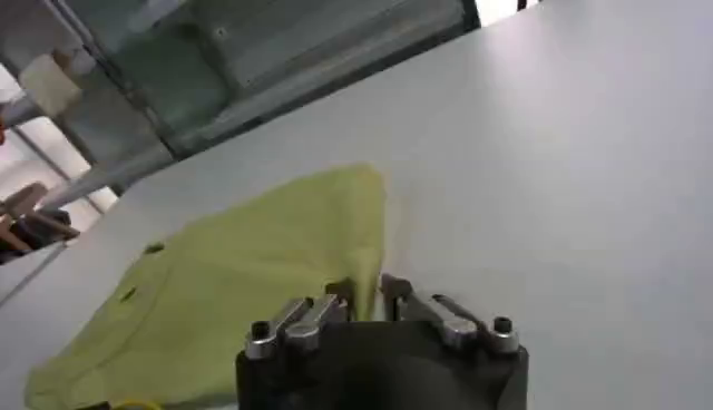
Operator: closer to camera: point <594, 214> or point <93, 127>?
[1] point <594, 214>
[2] point <93, 127>
Robot: [1]
Operator: closer to camera: point <100, 283> or point <144, 33>?
[1] point <144, 33>
[2] point <100, 283>
Robot: [2]
Operator: closer to camera: point <56, 65> or point <403, 222>?
[1] point <56, 65>
[2] point <403, 222>
Robot: [2]
Operator: What distance is point <543, 125> from the camera at?
[1] 17.4 cm
[2] 26.0 cm
[3] 39.0 cm
Robot: [2]
Operator: Point <56, 65> from point <403, 222>, distance?
[1] 146.9 cm
[2] 34.5 cm
[3] 71.2 cm
[4] 16.7 cm
Robot: [1]
